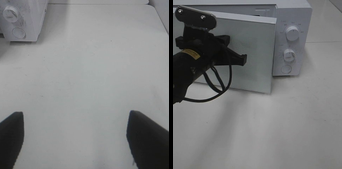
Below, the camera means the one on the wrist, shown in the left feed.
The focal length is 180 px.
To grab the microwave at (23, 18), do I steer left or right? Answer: left
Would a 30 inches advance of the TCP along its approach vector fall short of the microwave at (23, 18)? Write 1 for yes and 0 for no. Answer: 0
